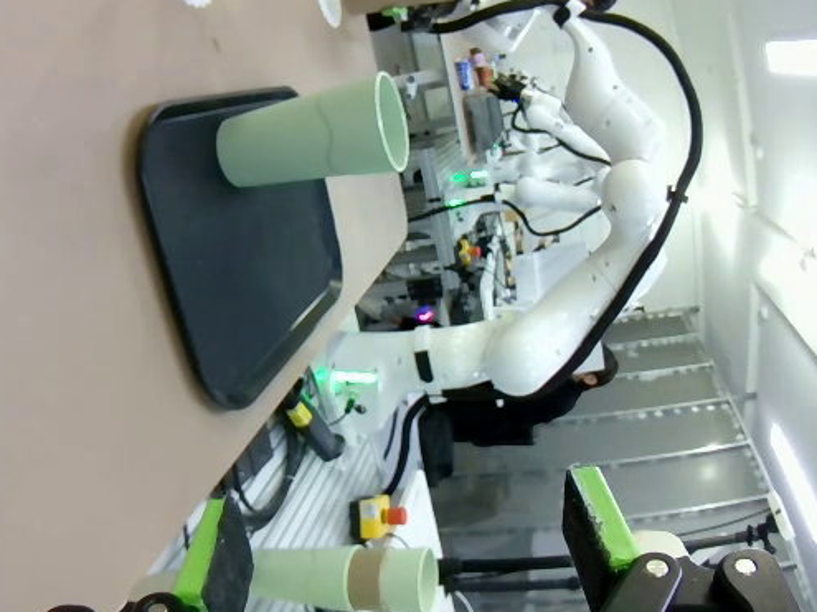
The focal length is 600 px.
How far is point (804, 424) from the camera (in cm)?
285.2
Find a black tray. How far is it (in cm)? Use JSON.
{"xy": [248, 256], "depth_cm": 56.3}
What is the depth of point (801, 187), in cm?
277.7
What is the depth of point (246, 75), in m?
0.60
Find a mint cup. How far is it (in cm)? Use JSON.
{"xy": [347, 129], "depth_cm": 47.5}
